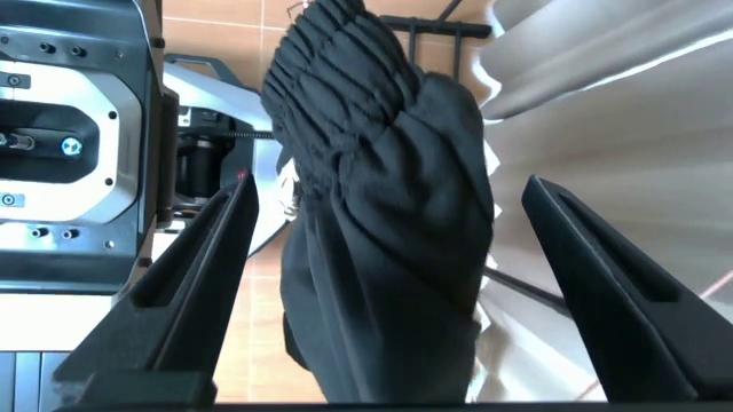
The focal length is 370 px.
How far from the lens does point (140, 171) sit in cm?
36.1

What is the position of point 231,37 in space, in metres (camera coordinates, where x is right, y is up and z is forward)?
(-0.414, 0.532, 1.153)

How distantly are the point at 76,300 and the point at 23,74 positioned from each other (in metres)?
0.204

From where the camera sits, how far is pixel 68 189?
333mm

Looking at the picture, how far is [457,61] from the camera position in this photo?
49.02 inches

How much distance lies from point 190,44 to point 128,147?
95.8 centimetres

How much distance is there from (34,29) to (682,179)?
0.891m

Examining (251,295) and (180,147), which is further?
(251,295)

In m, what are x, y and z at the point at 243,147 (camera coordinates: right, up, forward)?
(-0.314, 0.155, 0.962)

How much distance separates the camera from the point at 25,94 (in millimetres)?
321

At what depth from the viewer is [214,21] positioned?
3.749ft

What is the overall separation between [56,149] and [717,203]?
2.895 feet

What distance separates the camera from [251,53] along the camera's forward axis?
45.80 inches

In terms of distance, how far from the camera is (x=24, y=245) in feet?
1.119

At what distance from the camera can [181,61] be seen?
0.955 m

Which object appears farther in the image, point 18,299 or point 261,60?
point 261,60

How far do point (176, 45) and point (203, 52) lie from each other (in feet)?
0.266

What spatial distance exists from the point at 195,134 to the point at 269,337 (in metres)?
0.704

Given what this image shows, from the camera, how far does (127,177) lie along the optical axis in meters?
0.349

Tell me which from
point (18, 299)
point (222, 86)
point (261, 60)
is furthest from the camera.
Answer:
point (261, 60)

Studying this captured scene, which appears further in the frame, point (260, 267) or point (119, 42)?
point (260, 267)

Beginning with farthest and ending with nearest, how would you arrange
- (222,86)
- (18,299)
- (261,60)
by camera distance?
(261,60), (222,86), (18,299)

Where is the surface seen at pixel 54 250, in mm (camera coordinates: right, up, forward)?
(-294, -41, 346)
